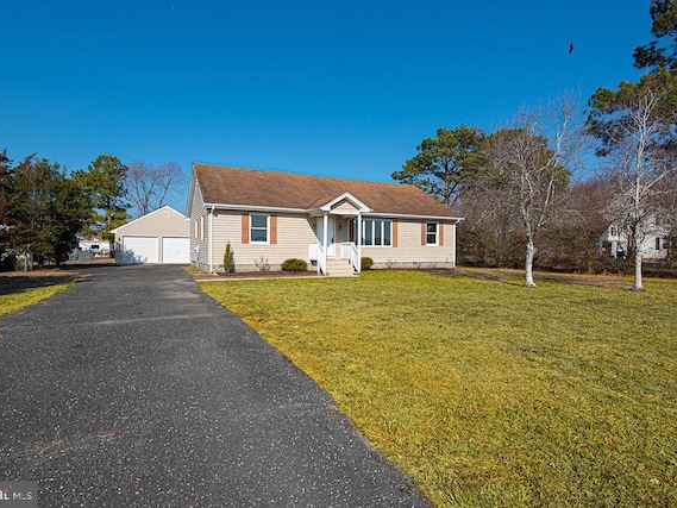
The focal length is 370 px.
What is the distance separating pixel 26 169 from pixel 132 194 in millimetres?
25682

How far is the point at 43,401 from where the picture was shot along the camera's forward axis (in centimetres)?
337

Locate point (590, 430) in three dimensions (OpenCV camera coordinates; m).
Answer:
(1.99, 1.39, 2.97)

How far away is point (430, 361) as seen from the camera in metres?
4.59

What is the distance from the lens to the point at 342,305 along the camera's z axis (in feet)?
28.6

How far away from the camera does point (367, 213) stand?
17.9 meters

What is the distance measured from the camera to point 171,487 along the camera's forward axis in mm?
2244

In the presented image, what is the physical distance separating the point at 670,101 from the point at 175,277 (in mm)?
21936

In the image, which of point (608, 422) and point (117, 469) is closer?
point (117, 469)

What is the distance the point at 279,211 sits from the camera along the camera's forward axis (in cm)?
1679

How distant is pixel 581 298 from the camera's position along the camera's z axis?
1040cm

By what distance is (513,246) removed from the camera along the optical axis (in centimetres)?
2227

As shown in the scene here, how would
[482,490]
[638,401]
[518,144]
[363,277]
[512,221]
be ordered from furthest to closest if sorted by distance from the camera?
1. [512,221]
2. [363,277]
3. [518,144]
4. [638,401]
5. [482,490]

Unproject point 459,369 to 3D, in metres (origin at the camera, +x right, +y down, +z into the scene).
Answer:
(1.39, 1.32, 4.30)

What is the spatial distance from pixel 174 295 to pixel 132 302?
1.34m

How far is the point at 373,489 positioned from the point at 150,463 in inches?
58.1

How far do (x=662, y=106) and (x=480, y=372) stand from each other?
1718 cm

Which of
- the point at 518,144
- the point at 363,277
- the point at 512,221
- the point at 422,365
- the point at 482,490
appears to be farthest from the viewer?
the point at 512,221

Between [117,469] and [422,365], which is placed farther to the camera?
[422,365]

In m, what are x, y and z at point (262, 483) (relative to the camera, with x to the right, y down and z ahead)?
(-0.46, 1.40, 2.28)

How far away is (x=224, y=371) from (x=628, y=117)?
16.2 m

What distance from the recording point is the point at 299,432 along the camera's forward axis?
2.89m

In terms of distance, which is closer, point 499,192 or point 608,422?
point 608,422
